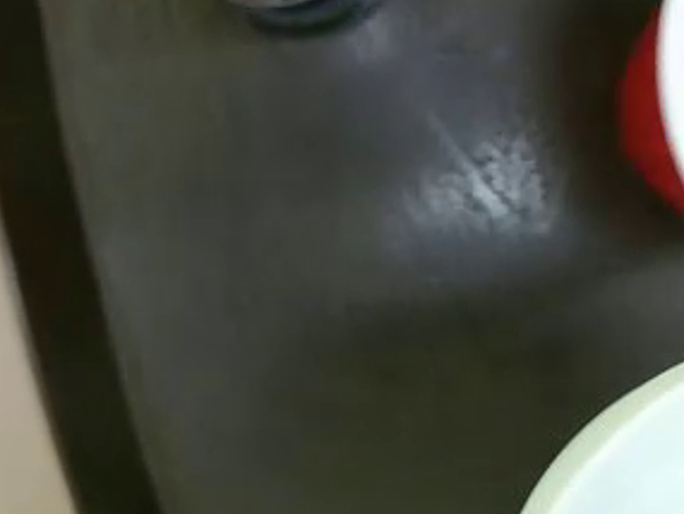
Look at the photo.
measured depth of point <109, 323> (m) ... 0.28
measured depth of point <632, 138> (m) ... 0.25
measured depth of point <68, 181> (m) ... 0.27
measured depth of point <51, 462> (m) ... 0.28
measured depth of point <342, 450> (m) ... 0.28
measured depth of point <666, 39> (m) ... 0.15
